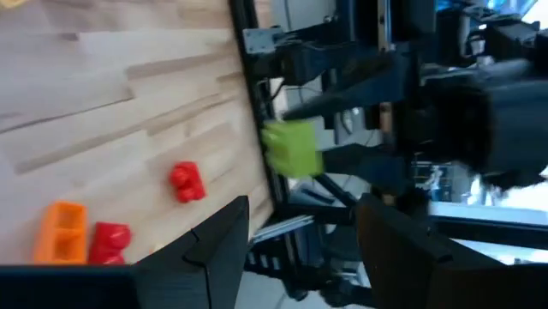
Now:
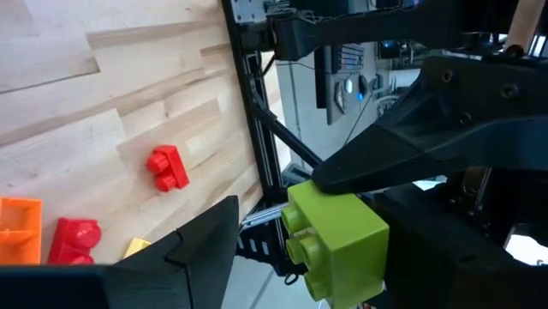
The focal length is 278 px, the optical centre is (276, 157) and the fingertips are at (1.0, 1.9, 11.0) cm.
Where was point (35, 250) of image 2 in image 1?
[79, 249]
